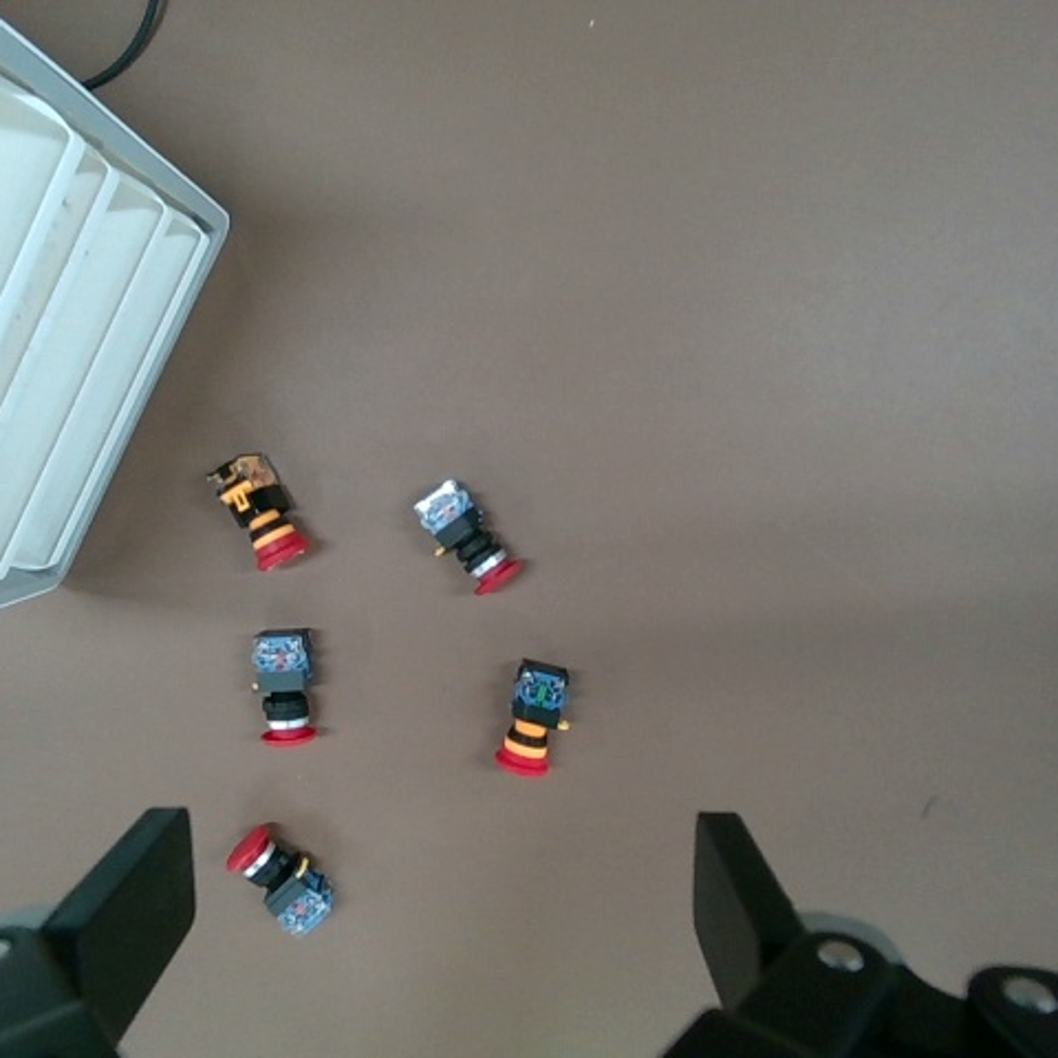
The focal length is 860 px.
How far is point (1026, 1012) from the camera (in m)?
0.09
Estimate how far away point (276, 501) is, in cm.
58.3
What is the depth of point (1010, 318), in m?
0.59
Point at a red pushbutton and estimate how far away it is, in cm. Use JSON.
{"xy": [281, 880], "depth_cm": 60.4}
